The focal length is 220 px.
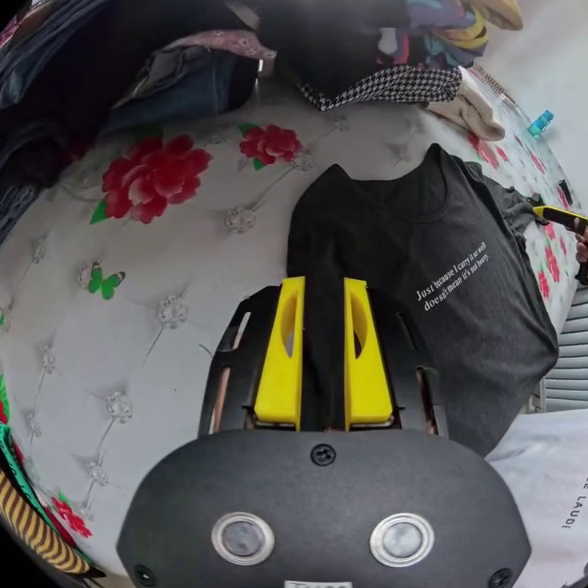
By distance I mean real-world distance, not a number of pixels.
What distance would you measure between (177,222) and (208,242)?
0.050 m

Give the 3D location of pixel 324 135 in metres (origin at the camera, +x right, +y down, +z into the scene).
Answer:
(0.042, -0.258, 0.310)

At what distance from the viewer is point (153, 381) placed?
8.33 inches

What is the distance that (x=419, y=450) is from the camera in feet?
0.149

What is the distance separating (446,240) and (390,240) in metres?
0.110

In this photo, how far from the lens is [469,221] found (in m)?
0.310

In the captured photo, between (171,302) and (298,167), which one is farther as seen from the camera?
(298,167)

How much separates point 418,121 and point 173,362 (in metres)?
0.655

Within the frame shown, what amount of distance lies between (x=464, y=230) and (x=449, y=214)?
0.039 m

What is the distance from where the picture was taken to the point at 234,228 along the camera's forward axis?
0.843 feet

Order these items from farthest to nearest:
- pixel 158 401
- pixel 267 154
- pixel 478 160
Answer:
pixel 478 160 → pixel 267 154 → pixel 158 401

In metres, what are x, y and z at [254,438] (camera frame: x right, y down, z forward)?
(-0.012, 0.039, 0.054)

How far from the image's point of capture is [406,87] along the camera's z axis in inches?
10.16

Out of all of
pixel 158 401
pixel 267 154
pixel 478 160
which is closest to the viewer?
pixel 158 401

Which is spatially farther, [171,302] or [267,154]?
[267,154]

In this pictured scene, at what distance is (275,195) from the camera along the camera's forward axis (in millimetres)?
273

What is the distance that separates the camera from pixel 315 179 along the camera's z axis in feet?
0.944

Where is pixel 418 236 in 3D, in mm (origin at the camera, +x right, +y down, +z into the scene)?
(178, -83, 283)

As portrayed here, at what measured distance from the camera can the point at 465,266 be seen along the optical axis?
28.1 cm

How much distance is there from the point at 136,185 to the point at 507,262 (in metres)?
0.645

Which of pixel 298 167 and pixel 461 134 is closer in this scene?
pixel 298 167

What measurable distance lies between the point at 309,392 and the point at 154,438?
0.610ft

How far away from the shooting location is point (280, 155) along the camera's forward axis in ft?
0.943
